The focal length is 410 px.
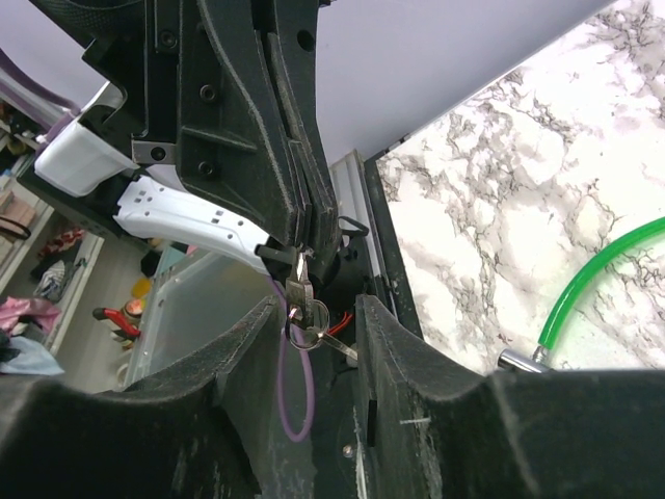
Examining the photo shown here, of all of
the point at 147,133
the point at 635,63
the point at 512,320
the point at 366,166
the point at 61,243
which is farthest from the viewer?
the point at 61,243

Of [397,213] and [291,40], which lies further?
[397,213]

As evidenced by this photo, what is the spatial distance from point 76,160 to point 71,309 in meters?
1.891

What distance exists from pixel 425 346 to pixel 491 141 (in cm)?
48.8

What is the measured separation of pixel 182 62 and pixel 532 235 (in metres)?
0.371

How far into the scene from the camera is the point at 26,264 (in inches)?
86.32

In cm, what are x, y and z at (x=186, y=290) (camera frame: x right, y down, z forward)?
(-30.5, 7.8, 83.1)

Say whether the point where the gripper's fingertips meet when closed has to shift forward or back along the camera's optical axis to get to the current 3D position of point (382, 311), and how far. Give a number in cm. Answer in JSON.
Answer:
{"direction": "back", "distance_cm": 2.7}

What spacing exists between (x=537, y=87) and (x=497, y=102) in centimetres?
5.3

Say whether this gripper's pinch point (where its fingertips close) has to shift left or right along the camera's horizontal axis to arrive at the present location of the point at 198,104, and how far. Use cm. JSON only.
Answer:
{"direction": "left", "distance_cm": 4.8}

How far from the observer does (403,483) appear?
0.225 feet

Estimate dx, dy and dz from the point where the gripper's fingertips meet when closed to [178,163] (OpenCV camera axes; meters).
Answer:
(-0.058, -0.055, 0.016)

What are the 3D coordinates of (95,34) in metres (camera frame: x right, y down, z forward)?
(-0.107, -0.096, 0.178)

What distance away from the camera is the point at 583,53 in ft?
1.641

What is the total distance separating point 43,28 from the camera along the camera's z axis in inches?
20.79

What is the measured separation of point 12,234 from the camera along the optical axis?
1.898 m

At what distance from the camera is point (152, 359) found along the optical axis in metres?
0.769

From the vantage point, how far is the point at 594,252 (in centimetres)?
36.5

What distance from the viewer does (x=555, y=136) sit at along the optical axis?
46.1 centimetres

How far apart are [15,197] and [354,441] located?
89.74 inches

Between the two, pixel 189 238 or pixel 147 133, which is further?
pixel 189 238

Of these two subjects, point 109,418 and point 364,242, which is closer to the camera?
point 109,418

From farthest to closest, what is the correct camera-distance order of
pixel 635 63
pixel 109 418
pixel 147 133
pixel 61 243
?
pixel 61 243 > pixel 635 63 > pixel 147 133 > pixel 109 418

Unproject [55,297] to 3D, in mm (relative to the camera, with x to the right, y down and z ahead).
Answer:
(-1376, 223, 1977)

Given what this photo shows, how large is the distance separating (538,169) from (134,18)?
417 millimetres

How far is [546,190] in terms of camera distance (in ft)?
1.414

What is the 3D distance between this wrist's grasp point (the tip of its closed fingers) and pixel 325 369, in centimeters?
35.8
